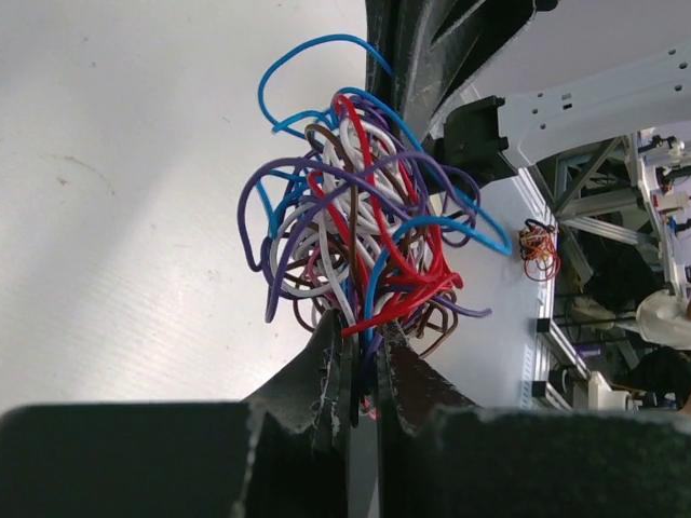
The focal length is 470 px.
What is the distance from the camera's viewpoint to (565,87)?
0.414m

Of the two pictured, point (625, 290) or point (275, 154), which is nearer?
point (275, 154)

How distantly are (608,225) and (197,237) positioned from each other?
379.2cm

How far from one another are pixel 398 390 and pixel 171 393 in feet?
0.945

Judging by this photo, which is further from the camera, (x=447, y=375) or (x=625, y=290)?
(x=625, y=290)

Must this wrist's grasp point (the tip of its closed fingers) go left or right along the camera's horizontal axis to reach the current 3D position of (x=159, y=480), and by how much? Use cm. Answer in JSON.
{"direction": "left", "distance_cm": 2.0}

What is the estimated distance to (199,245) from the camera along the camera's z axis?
0.363m

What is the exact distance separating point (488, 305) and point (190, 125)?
54.2 centimetres

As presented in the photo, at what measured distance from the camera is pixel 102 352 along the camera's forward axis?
30.0 cm

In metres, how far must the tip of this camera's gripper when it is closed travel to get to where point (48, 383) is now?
0.226

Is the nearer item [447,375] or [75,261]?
[75,261]

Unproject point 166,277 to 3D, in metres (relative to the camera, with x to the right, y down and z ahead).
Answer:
(-0.127, 0.013, 0.340)

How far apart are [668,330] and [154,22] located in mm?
3675

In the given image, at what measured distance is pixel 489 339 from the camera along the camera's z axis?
2.380 ft

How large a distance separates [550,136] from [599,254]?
3.952 metres

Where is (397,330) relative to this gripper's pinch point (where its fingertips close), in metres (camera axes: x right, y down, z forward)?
(0.006, -0.001, -0.031)

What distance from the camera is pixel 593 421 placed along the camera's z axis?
0.030 m

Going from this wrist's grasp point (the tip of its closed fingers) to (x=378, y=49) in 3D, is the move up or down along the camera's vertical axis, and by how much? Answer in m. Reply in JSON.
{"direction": "up", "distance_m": 0.092}

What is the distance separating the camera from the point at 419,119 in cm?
17.5

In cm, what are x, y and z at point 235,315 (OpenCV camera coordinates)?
(-8.7, 4.5, 37.7)

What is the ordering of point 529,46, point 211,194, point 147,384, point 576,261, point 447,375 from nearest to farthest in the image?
1. point 147,384
2. point 211,194
3. point 447,375
4. point 529,46
5. point 576,261

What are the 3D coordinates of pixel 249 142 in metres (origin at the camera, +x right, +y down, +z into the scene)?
(-0.084, -0.103, 0.418)

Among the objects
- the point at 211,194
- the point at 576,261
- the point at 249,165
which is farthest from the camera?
the point at 576,261

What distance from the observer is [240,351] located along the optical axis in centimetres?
37.5

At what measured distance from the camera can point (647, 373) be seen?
3570mm

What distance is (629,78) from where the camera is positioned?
1.228 ft

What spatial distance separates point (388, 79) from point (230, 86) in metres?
0.286
